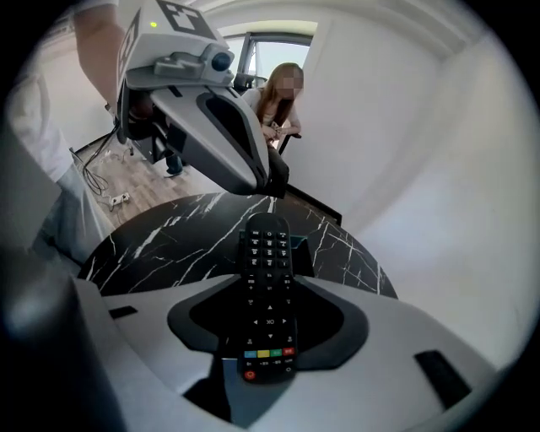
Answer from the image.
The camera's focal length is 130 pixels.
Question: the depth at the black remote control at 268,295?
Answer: 9.4 centimetres

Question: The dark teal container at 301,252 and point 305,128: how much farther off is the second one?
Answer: 109.3 centimetres

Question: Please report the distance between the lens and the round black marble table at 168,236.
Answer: 21.8 centimetres

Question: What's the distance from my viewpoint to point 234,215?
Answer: 29.5 centimetres

